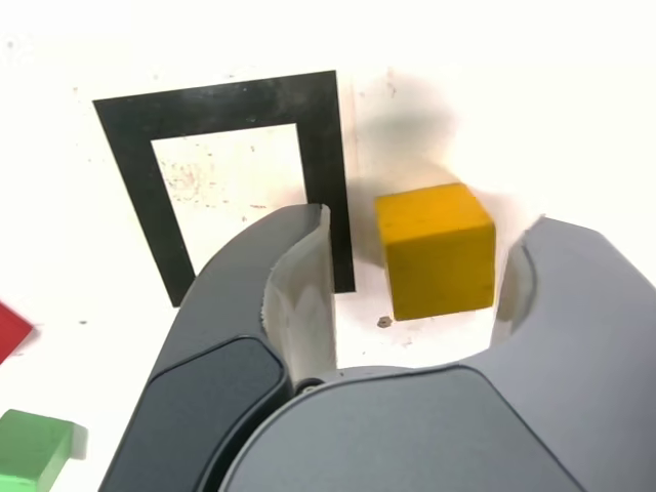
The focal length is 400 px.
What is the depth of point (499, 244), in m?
0.191
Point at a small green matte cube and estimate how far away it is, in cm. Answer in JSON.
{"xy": [35, 441], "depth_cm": 24.6}
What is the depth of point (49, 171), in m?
0.173
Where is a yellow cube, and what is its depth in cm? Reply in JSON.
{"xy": [436, 230], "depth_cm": 14.6}
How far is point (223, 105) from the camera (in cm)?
15.8
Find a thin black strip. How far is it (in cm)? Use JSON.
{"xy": [301, 99], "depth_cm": 15.7}
